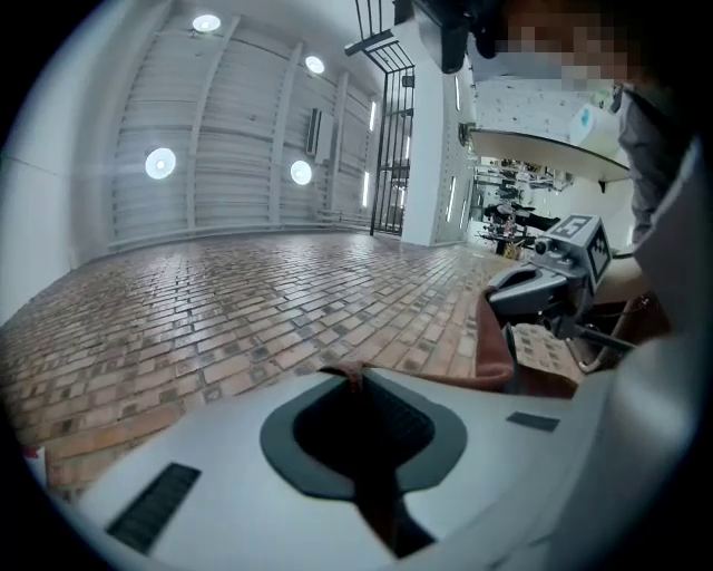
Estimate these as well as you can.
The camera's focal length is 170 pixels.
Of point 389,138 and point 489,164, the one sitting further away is point 389,138.
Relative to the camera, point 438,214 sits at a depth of 10.7 ft.
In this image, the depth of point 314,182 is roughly 14.9 ft.
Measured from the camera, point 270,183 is 11.8 ft away.
